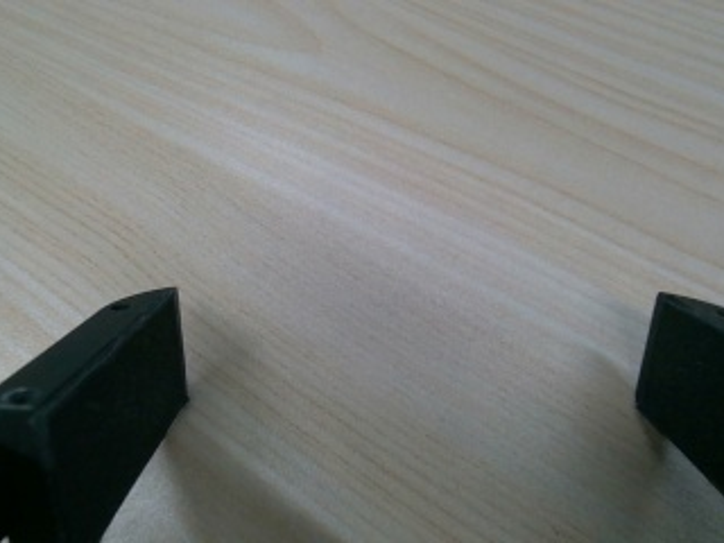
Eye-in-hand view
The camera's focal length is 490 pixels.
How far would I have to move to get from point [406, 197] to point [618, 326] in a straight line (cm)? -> 5.5 cm.
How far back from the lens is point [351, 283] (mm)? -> 109 mm.
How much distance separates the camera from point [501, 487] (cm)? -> 8.9 cm.
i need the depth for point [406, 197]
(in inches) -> 4.7 in.
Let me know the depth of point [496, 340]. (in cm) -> 10.3 cm.
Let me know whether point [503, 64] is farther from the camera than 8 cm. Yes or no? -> Yes.
